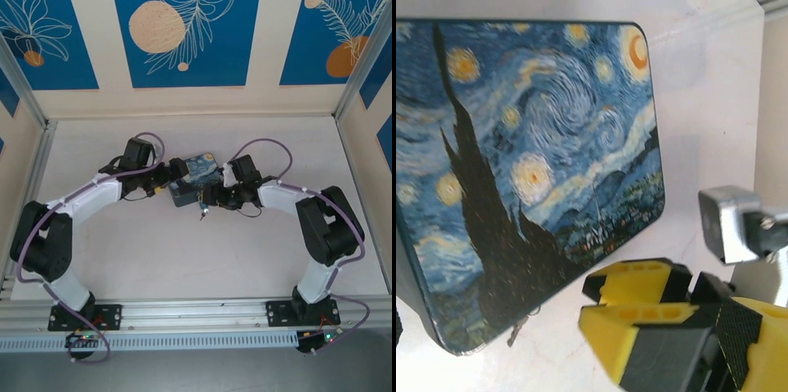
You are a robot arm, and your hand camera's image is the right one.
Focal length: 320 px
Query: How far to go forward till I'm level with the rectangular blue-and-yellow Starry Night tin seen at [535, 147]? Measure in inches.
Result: 2.9 in in the pointing direction.
